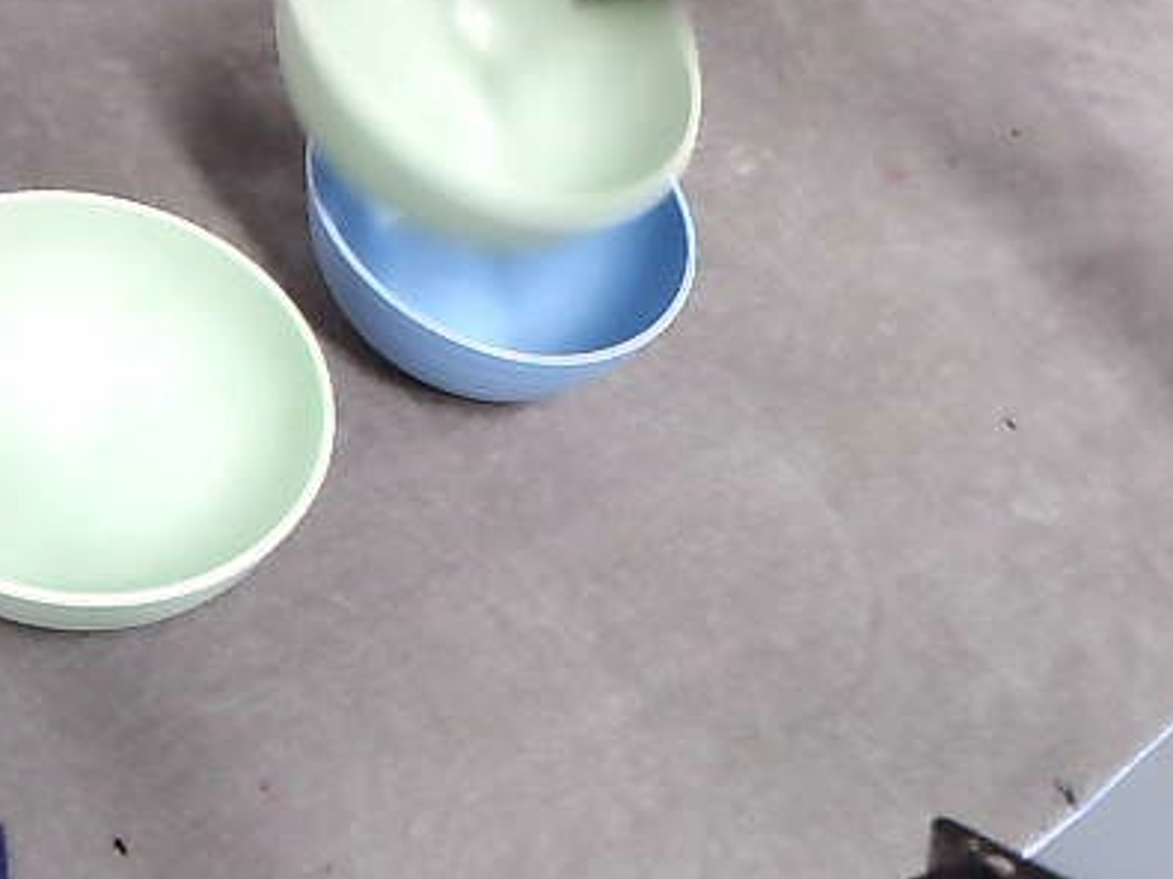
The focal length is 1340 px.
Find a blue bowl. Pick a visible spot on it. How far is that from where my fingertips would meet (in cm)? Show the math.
Where the fingertips would meet: at (467, 871), depth ~ 13.3 cm
Blue bowl: at (429, 283), depth ~ 49.0 cm
Forward = object depth - fingertip depth = 49.0 - 13.3 = 35.7 cm
Right of the fingertips ~ -1.4 cm
Down from the fingertips ~ -14.2 cm
Straight-line distance = sqrt(forward**2 + right**2 + down**2) = sqrt(35.7**2 + (-1.4)**2 + (-14.2)**2) = 38.4 cm
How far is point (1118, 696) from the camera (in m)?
0.502
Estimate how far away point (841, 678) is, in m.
0.468
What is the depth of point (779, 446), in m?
0.513
